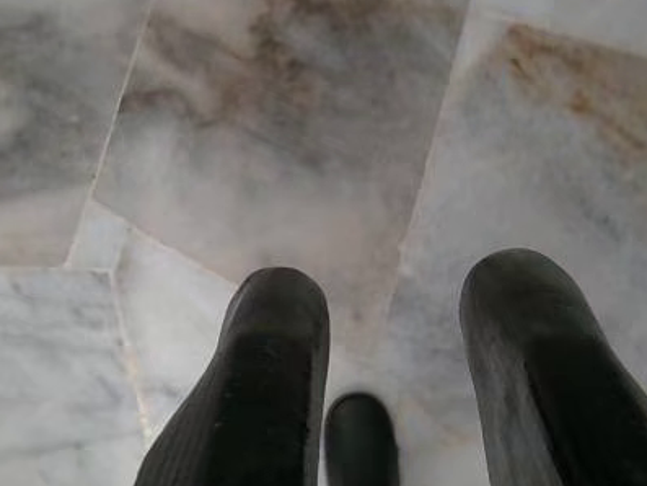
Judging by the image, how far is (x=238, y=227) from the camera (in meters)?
0.644

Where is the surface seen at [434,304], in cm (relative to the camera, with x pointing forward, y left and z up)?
(63.9, -10.8, -6.0)

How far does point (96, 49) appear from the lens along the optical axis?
66.1 centimetres

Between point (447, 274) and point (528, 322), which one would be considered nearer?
point (528, 322)

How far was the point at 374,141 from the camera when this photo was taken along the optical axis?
65.2 cm

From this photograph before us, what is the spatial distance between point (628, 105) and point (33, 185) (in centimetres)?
59.6

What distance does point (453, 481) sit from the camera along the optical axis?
0.624m

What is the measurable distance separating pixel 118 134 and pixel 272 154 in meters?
0.151

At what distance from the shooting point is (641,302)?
644 millimetres

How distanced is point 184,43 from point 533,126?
35.5 centimetres

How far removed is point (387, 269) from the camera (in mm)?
641

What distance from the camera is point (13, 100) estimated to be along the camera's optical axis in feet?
2.159

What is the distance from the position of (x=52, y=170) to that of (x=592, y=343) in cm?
65.2

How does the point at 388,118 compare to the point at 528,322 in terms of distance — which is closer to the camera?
the point at 528,322

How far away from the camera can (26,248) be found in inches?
25.48

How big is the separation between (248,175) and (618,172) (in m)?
0.370

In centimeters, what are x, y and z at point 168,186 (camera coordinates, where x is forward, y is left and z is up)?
(64.7, 14.9, 5.4)

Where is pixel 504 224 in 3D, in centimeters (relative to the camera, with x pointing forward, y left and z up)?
(64.7, -17.9, 1.8)

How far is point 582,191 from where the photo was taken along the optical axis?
25.69 inches

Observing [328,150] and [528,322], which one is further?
[328,150]

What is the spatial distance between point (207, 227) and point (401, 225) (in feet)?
0.617
